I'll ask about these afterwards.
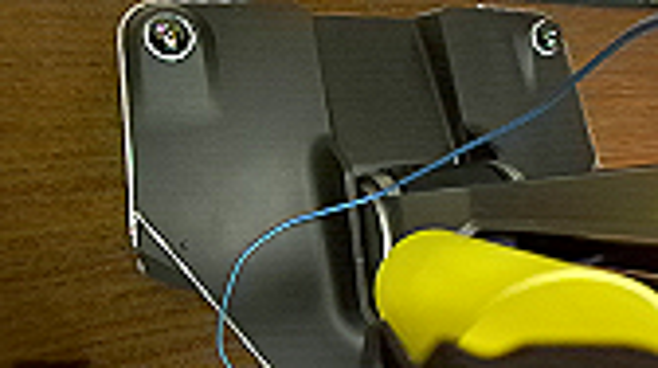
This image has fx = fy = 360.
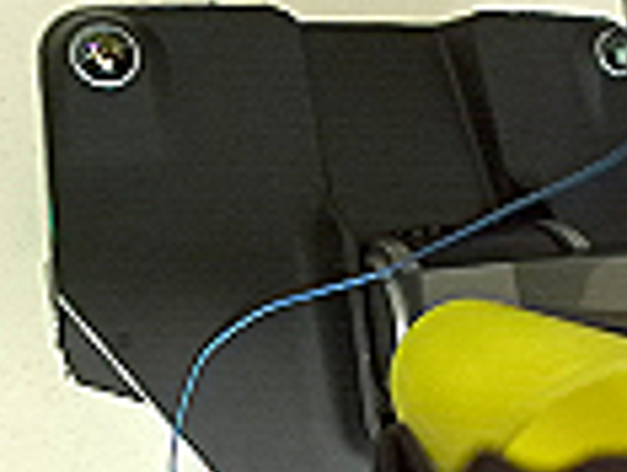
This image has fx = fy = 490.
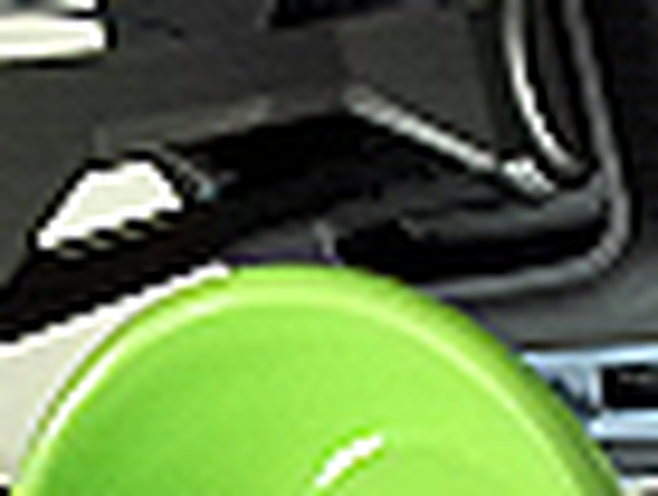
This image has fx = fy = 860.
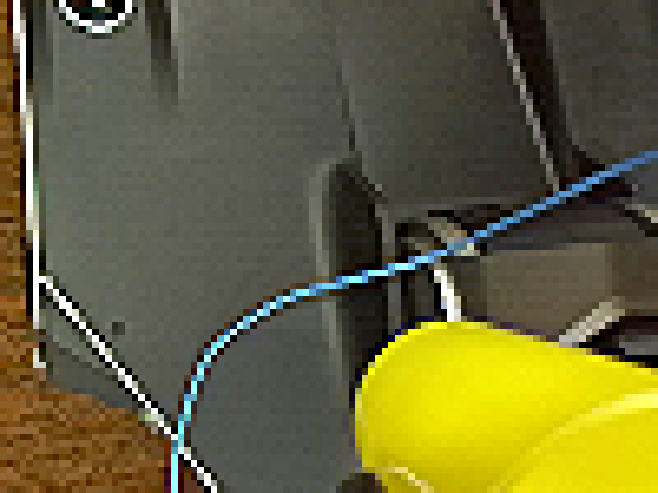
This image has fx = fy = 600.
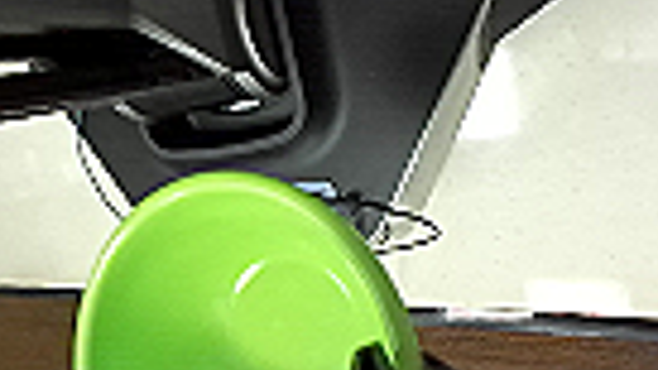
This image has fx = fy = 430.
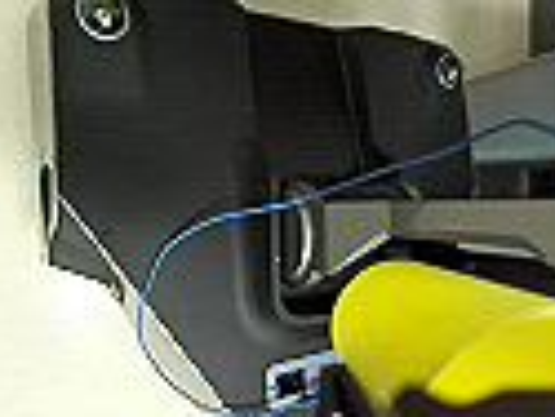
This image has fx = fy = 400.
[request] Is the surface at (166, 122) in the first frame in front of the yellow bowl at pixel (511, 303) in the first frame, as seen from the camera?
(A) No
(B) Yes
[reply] (A) No
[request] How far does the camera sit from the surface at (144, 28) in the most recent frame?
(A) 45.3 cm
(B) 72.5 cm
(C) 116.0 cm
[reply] (A) 45.3 cm
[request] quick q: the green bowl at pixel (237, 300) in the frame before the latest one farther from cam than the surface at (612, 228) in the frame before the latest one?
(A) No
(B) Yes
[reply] (A) No
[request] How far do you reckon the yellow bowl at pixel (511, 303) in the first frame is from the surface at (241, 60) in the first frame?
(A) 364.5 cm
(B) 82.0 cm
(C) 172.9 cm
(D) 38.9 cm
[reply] (D) 38.9 cm
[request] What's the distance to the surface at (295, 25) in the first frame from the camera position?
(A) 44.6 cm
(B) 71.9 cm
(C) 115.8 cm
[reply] (A) 44.6 cm
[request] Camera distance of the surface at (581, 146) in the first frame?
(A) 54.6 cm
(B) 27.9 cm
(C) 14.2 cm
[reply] (A) 54.6 cm
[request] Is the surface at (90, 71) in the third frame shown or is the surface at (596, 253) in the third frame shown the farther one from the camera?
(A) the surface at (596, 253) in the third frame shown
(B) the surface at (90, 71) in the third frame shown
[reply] (A) the surface at (596, 253) in the third frame shown
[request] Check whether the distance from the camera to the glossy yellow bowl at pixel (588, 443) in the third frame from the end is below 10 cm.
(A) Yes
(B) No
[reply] (B) No
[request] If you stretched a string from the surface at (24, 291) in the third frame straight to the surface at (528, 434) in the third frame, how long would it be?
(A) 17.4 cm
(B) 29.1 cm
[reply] (A) 17.4 cm
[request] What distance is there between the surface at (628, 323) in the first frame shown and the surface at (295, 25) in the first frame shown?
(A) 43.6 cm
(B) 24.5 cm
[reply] (A) 43.6 cm
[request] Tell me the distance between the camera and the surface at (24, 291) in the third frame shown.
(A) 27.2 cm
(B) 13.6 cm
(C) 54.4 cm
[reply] (A) 27.2 cm
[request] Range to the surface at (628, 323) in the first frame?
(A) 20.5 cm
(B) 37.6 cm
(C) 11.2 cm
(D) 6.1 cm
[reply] (C) 11.2 cm
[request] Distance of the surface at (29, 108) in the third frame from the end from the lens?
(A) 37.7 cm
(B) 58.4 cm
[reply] (A) 37.7 cm
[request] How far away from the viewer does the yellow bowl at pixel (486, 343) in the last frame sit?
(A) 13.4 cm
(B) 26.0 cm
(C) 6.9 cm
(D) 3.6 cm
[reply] (A) 13.4 cm
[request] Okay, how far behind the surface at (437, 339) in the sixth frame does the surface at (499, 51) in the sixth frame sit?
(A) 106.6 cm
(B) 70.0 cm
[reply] (A) 106.6 cm
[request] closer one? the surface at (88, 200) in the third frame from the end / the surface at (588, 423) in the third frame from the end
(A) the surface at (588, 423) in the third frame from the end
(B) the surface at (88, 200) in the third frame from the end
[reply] (A) the surface at (588, 423) in the third frame from the end
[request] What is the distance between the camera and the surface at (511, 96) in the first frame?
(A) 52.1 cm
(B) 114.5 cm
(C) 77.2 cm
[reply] (A) 52.1 cm
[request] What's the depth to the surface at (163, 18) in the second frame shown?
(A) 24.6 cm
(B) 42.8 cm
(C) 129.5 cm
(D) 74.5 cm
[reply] (B) 42.8 cm
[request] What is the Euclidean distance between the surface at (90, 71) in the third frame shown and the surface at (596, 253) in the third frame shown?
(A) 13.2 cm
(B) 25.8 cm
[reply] (B) 25.8 cm
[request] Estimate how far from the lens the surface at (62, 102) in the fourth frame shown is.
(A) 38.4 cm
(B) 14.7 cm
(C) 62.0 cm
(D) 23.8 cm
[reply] (A) 38.4 cm
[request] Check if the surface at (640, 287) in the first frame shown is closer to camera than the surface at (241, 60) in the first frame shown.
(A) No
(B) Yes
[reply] (B) Yes
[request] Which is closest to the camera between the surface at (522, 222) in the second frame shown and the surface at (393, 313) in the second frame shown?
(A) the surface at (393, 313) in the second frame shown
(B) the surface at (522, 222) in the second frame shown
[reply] (A) the surface at (393, 313) in the second frame shown
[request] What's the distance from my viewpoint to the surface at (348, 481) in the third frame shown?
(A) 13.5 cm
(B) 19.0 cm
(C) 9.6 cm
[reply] (B) 19.0 cm
